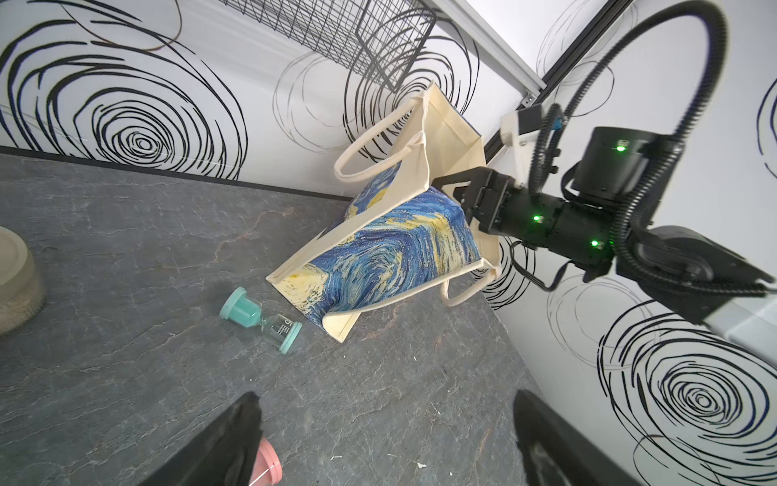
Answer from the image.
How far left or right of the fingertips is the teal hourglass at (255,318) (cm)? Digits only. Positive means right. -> -17.9
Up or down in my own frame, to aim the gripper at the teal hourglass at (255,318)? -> down
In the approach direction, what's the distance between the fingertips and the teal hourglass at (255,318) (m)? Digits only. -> 0.228
